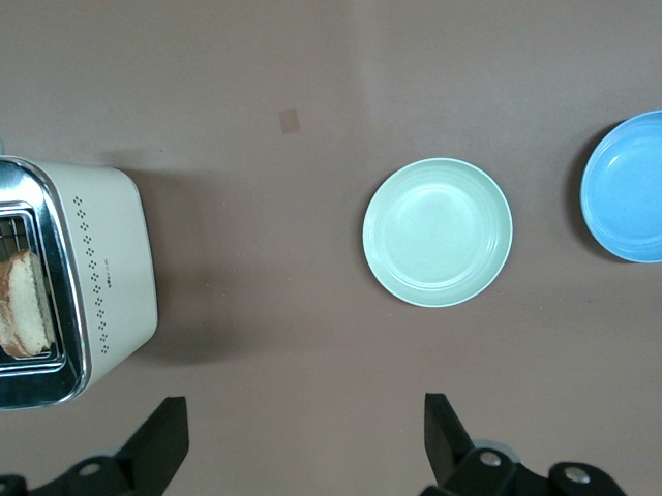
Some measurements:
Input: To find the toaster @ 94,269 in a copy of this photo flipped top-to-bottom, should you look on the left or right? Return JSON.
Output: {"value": "left"}
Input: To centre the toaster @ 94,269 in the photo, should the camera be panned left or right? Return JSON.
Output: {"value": "left"}
